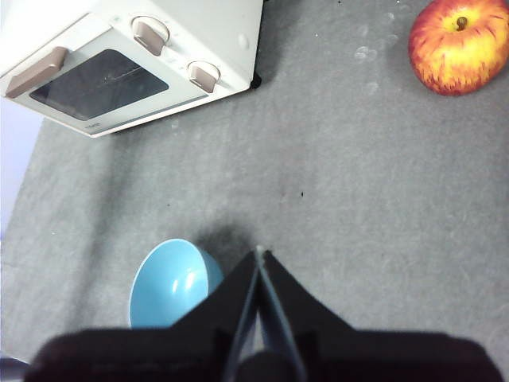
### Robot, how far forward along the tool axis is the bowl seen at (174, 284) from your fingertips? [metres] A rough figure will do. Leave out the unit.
0.25

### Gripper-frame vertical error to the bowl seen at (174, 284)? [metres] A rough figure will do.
down by 0.19

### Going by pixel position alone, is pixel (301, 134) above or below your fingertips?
above

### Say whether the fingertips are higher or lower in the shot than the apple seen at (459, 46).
lower

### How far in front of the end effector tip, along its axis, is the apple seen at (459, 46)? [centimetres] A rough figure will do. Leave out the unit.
18

